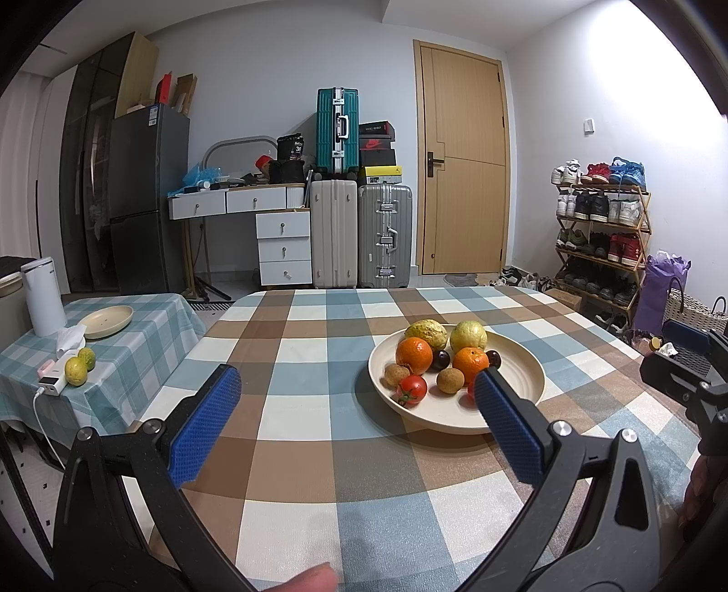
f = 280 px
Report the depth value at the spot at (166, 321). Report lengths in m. The depth is 0.677m.
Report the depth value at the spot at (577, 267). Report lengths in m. The depth is 1.452m.
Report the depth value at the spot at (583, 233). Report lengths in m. The depth is 1.378m.
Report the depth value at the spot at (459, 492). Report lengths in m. The depth is 0.154m.
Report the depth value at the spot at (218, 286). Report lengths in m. The depth is 2.038m.
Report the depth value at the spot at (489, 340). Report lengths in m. The depth is 0.342m.
